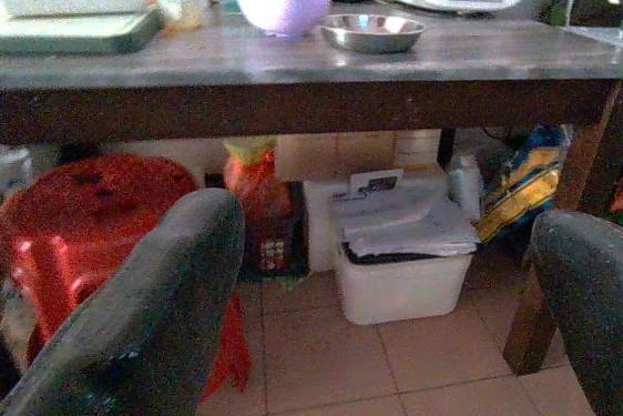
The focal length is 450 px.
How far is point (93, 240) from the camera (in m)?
0.634
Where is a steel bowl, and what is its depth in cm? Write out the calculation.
Pixel: (368, 37)
Endpoints: (323, 33), (420, 33)
Size in pixels = 420 - 323 = 97 px
Real size: about 12.9 cm
Distance = focal length * real size / size in pixels = 450 * 12.9 / 97 = 59.8 cm
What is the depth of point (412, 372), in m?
1.001
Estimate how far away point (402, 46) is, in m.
0.596
